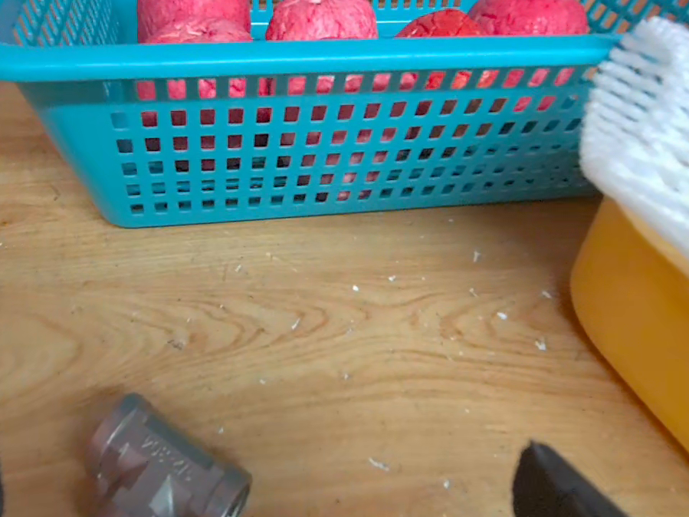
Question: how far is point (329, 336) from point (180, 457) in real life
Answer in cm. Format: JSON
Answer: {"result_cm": 8.1}

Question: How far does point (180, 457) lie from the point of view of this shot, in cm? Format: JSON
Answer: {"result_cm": 15.5}

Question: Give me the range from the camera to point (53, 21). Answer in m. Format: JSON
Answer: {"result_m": 0.206}

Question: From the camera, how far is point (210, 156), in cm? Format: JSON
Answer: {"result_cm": 19.8}

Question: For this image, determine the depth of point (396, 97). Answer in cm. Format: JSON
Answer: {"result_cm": 19.3}

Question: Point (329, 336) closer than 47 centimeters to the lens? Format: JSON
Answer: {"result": true}

